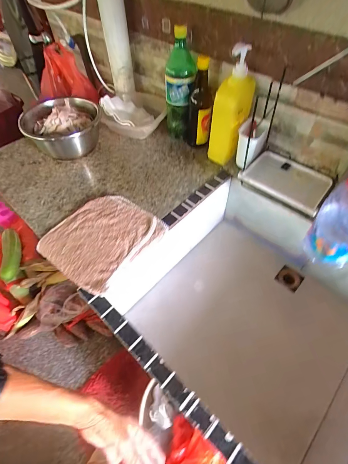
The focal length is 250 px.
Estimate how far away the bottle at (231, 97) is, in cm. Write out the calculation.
Edges: (247, 43), (217, 164)
Physical size ≈ 33.2 cm
Size in the image = sqrt((247 - 217)^2 + (164 - 43)^2) = 125 px
Distance = focal length * physical size / size in the image = 250 * 33.2 / 125 = 66.4 cm
